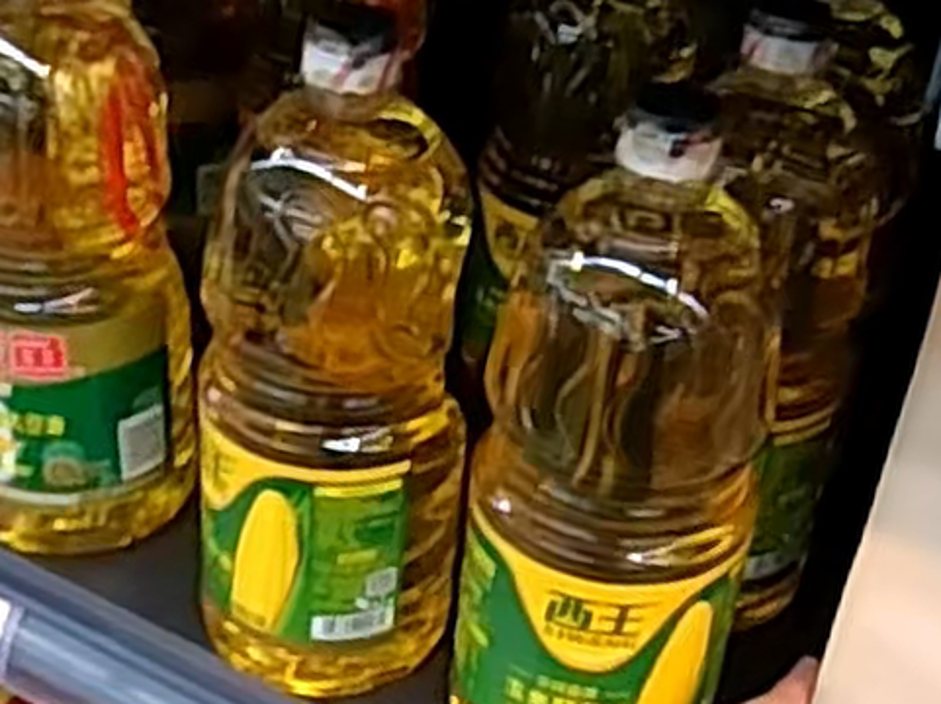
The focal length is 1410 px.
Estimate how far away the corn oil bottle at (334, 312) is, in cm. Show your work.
Edge pixels: (342, 7), (329, 700)
Physical size ≈ 27.7 cm
Size in pixels = sqrt((342 - 329)^2 + (700 - 7)^2) = 693 px
Depth = focal length * physical size / size in pixels = 1410 * 27.7 / 693 = 56.4 cm
